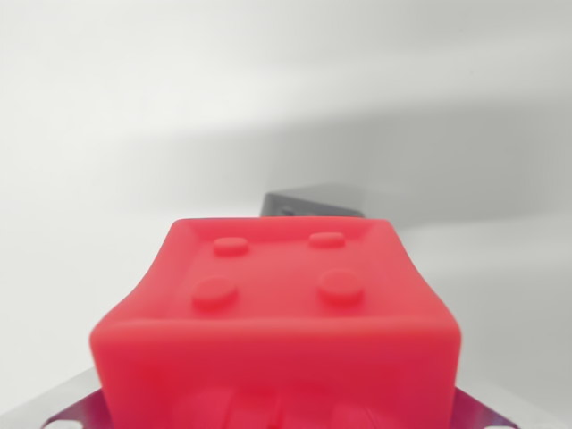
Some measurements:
Q1. Compare the spot at pixel [142, 388] with the spot at pixel [528, 32]: which one is closer to the camera? Use a full sentence.
A1. Of the spot at pixel [142, 388] and the spot at pixel [528, 32], the one in front from the camera's view is the spot at pixel [142, 388].

Q2. how far away is the spot at pixel [382, 264] from the camera in this shot
Give it in m. Use a full sentence.
A2. From the viewpoint of this photo, the spot at pixel [382, 264] is 0.092 m away.

Q3. How far is the spot at pixel [204, 40] from me, looking through this camera? Give it in m. Use a full sentence.
A3. The spot at pixel [204, 40] appears at a camera distance of 0.222 m.

Q4. Find the distance between the spot at pixel [95, 159] and the camera. Give it in m. Use a full sentence.
A4. The spot at pixel [95, 159] appears at a camera distance of 0.240 m.

